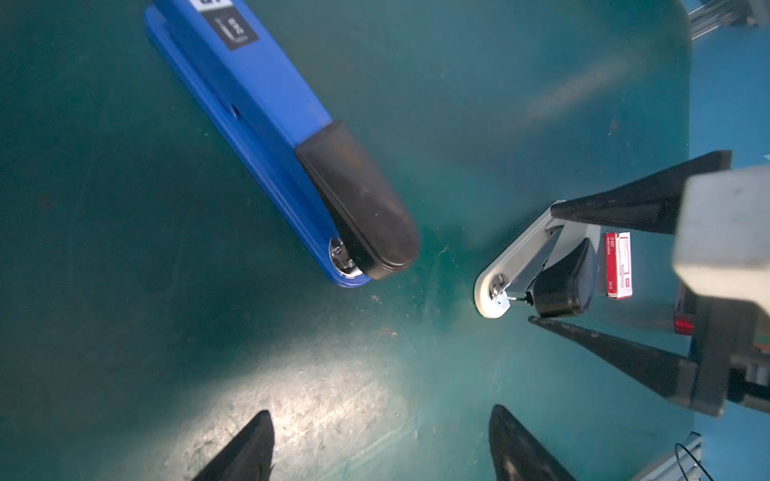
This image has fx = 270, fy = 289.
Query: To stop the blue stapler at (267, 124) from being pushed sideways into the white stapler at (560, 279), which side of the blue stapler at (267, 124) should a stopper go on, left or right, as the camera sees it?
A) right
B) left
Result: A
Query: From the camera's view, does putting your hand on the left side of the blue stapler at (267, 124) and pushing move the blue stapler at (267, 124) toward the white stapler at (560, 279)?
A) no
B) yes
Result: B
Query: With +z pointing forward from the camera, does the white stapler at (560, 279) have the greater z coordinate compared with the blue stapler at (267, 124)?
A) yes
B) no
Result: A
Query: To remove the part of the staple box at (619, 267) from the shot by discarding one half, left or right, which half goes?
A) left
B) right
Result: B
